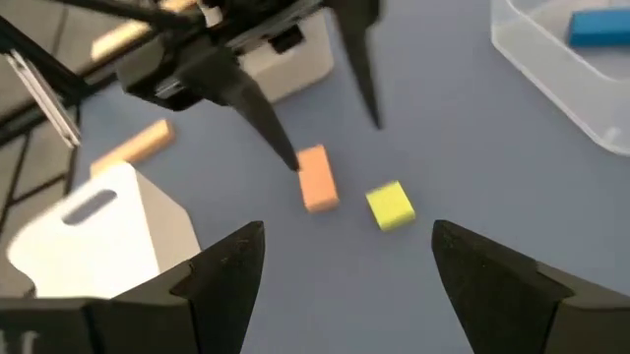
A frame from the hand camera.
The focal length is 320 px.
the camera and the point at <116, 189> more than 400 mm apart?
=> no
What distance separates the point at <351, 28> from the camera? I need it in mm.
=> approximately 167 mm
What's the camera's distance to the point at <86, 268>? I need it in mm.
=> approximately 333 mm
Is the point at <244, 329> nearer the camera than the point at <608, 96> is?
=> yes
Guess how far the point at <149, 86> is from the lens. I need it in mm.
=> approximately 176 mm
